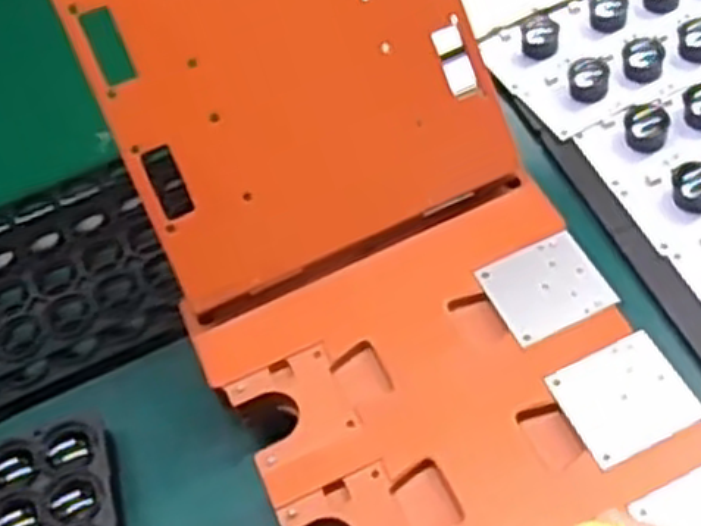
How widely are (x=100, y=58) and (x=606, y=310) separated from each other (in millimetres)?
232

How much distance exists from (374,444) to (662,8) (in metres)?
0.310

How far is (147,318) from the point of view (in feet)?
1.578

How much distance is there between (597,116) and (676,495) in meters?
0.218

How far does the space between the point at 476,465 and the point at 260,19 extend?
200 mm

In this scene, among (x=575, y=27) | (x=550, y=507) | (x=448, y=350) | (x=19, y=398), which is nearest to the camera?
(x=550, y=507)

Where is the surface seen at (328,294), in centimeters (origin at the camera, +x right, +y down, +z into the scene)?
(-0.9, 1.3, 44.6)

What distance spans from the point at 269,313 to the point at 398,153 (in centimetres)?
9.0

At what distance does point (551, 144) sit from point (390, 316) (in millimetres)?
141

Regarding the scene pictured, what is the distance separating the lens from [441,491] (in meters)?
0.387

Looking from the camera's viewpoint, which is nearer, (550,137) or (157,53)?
(157,53)

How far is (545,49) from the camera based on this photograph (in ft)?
1.784

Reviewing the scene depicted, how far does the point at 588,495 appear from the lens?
0.375 metres

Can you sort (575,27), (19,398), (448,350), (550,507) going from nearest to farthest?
(550,507) → (448,350) → (19,398) → (575,27)

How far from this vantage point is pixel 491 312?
427mm

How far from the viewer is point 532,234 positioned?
0.449 m

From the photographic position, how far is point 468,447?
0.394m

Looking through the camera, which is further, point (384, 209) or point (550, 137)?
point (550, 137)

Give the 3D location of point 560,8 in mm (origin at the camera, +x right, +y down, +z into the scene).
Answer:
(122, -148, 570)

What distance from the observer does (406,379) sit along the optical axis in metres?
0.417

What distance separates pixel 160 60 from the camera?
41.3 cm

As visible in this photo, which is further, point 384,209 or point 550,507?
point 384,209

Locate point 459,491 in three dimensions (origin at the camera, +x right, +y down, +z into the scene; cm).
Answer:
(4.1, 8.5, 38.5)
